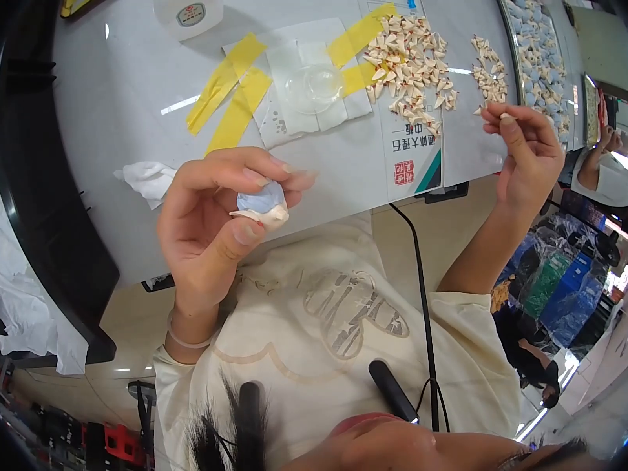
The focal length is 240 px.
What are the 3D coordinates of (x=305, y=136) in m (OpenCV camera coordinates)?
(-0.007, -0.075, 0.172)

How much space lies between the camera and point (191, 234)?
0.424 feet

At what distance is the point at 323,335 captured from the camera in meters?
0.21

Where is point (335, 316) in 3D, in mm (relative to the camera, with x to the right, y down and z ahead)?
(21, 78, 224)

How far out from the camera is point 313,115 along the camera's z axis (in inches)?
6.34

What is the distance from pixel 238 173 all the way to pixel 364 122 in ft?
0.42

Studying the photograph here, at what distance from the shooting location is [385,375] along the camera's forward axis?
0.17m

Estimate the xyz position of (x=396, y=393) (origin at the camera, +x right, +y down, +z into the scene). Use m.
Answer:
(0.065, 0.127, 0.154)

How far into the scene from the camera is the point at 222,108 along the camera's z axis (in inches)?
5.68

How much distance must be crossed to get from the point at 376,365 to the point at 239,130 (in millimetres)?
212

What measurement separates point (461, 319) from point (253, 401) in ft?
0.79

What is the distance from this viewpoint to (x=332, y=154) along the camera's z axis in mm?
188

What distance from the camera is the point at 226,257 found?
0.12 m

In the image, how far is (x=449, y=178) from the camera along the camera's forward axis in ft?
0.74

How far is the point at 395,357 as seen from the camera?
0.606 feet

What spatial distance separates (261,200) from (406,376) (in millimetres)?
178

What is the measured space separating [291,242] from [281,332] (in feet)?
0.41
